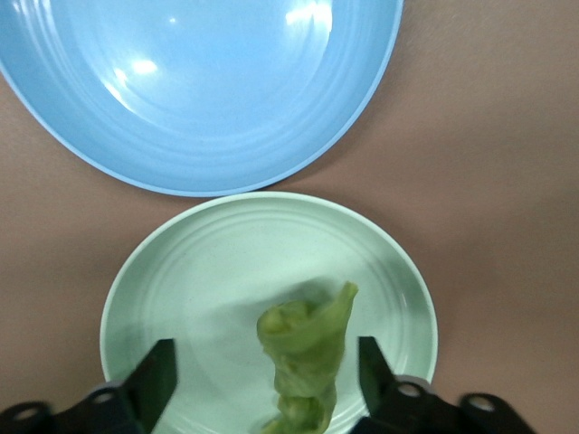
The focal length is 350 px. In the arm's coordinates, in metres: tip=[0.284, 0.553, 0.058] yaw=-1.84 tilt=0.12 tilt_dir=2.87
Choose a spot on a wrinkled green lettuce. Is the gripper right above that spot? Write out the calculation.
Wrinkled green lettuce: pixel (300, 334)
Going straight down, the gripper lands at: (271, 309)
Offset right in the picture ≈ 0.016 m
Offset up in the picture ≈ -0.005 m
Picture right, in the arm's axes = (cos(yaw), sin(yaw)) = (cos(-1.84), sin(-1.84)) = (-0.266, -0.964)
Picture up, in the arm's axes = (-sin(yaw), cos(yaw)) = (0.964, -0.266)
Move = offset right × picture right + offset up × picture up = 0.016 × (-0.266, -0.964) + (-0.005) × (0.964, -0.266) = (-0.009, -0.014) m
New position = tip + move = (0.284, 0.553) + (-0.009, -0.014) = (0.275, 0.539) m
Length of the move = √((-0.009)² + (-0.014)²) = 0.017 m
Lined up (within 0.02 m)? 0.017 < 0.02, so yes
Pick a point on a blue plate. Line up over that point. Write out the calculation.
Blue plate: pixel (200, 97)
Going straight down, the gripper lands at: (271, 309)
Offset right in the picture ≈ -0.037 m
Offset up in the picture ≈ 0.118 m
Picture right, in the arm's axes = (cos(yaw), sin(yaw)) = (cos(-1.84), sin(-1.84)) = (-0.266, -0.964)
Picture up, in the arm's axes = (-sin(yaw), cos(yaw)) = (0.964, -0.266)
Move = offset right × picture right + offset up × picture up = -0.037 × (-0.266, -0.964) + 0.118 × (0.964, -0.266) = (0.124, 0.004) m
New position = tip + move = (0.284, 0.553) + (0.124, 0.004) = (0.408, 0.557) m
Length of the move = √(0.124² + 0.004²) = 0.124 m
Lined up to begin with (within 0.02 m)? 0.124 ≥ 0.02, so no
